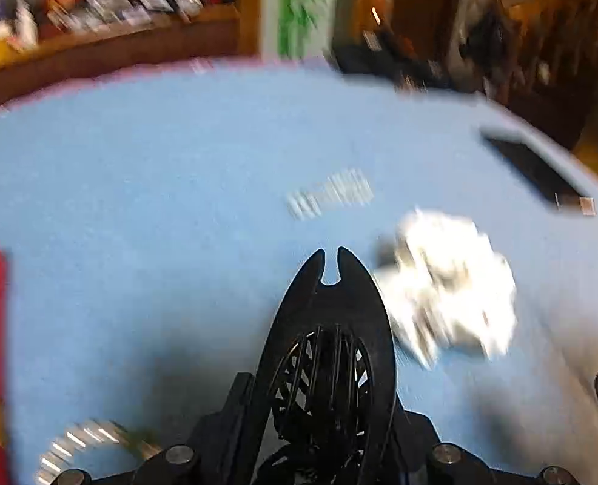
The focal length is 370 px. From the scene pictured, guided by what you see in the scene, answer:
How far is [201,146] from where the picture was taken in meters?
0.332

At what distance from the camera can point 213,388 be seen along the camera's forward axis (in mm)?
156

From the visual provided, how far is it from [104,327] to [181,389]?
5.9 cm

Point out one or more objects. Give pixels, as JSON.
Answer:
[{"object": "pale beaded bracelet", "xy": [74, 445]}]

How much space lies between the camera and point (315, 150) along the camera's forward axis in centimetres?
33.8

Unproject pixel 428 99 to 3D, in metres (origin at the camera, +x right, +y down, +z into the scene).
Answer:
(0.194, -0.224, 0.520)

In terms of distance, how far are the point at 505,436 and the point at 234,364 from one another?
0.448 feet

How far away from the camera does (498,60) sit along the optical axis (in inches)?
93.46

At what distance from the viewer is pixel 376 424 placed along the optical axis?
86 millimetres

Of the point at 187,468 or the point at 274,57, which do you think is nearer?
the point at 187,468

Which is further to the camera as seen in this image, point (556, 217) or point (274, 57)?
point (274, 57)

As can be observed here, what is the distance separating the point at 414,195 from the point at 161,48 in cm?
62.6

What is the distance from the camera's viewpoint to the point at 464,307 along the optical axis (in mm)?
166

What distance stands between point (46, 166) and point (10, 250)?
0.421ft

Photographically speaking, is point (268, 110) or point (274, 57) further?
point (274, 57)

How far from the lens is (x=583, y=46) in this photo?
215.5 centimetres

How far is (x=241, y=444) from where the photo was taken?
8.0 centimetres

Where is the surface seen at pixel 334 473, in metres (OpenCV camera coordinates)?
(0.009, 0.061, 0.084)
